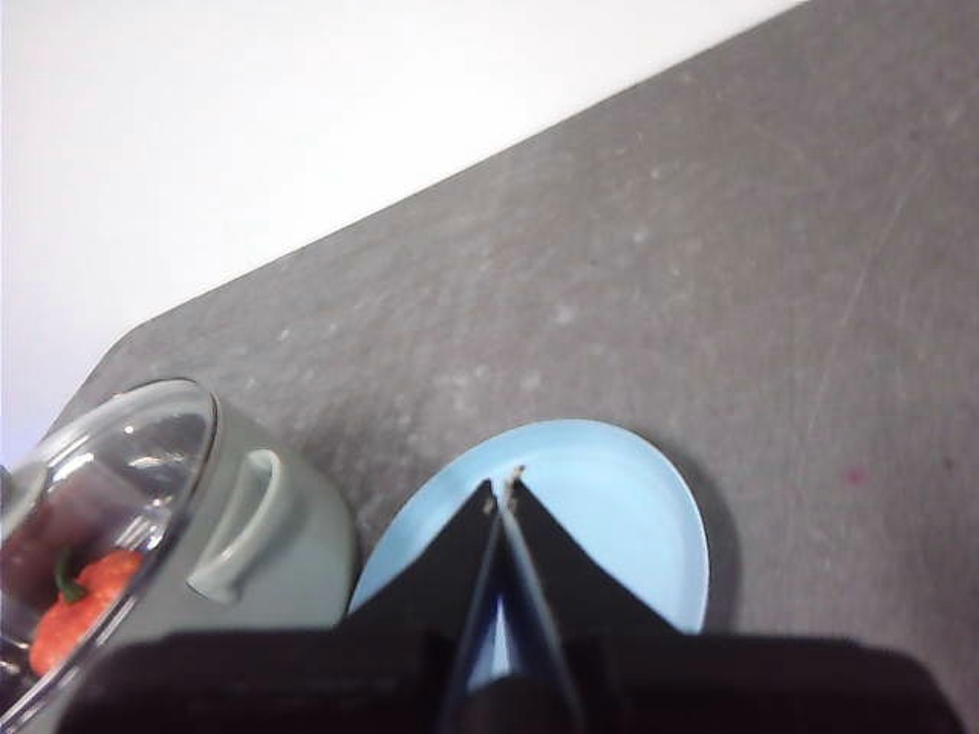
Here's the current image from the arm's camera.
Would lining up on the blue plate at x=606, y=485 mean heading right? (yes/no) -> Yes.
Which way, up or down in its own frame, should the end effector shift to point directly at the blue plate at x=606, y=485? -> Down.
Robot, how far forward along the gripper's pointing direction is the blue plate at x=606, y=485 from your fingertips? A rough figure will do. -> 21 centimeters.
